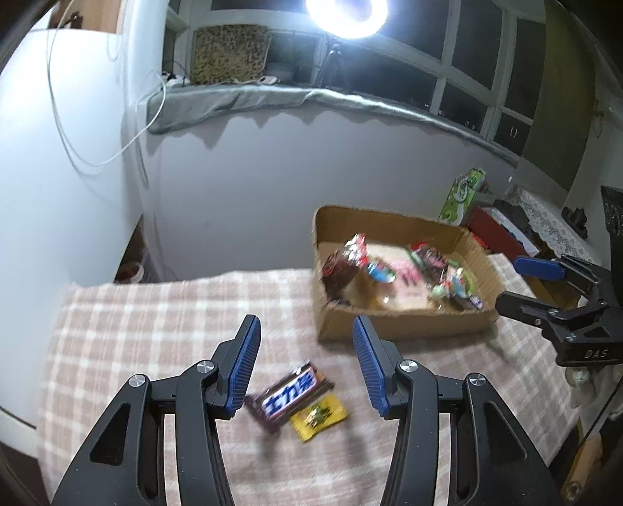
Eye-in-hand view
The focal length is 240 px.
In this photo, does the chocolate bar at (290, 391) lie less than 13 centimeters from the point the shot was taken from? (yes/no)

no

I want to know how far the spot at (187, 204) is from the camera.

~60.8 centimeters

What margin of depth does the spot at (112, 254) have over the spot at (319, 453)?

~24.3 centimeters

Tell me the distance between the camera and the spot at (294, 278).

~29.9 centimeters

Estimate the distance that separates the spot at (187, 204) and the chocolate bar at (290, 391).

~60.0 centimeters

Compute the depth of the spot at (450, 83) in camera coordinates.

~112.3 centimeters

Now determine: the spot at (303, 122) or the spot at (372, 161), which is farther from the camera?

the spot at (372, 161)

